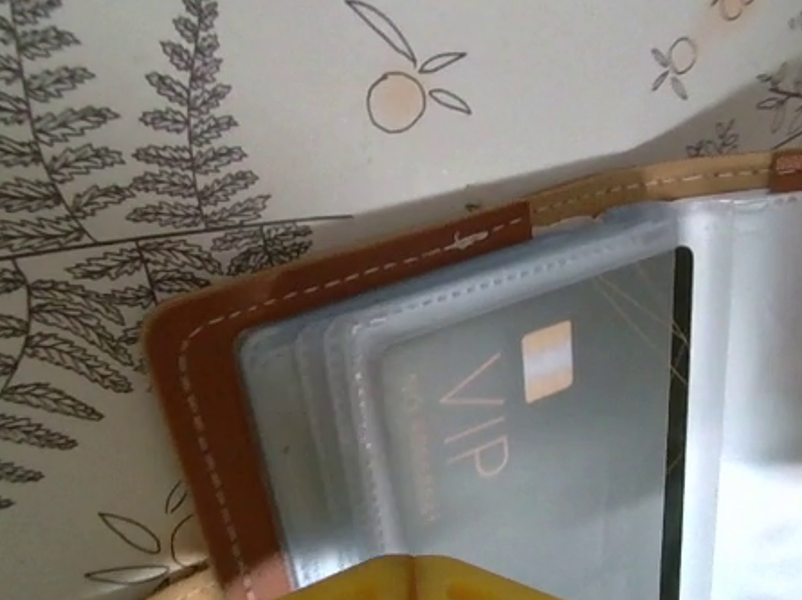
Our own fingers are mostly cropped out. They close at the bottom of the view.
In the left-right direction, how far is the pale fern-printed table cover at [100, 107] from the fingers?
left: 0.035 meters
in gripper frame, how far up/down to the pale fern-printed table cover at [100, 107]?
up: 0.060 meters
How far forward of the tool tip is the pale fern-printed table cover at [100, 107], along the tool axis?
~0.011 meters
